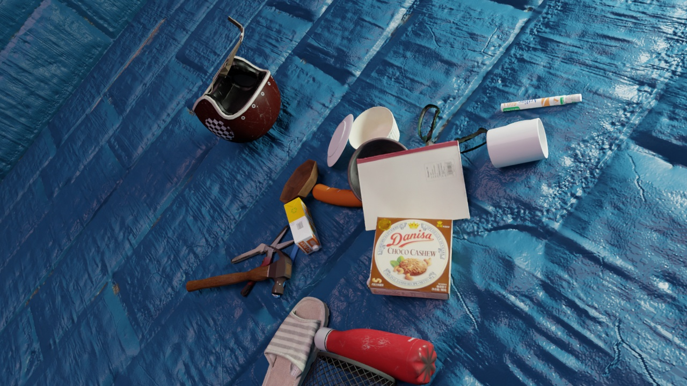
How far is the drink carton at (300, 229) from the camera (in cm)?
111.7
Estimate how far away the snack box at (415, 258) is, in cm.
91.4
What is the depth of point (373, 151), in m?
0.999
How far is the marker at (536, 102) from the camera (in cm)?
95.0
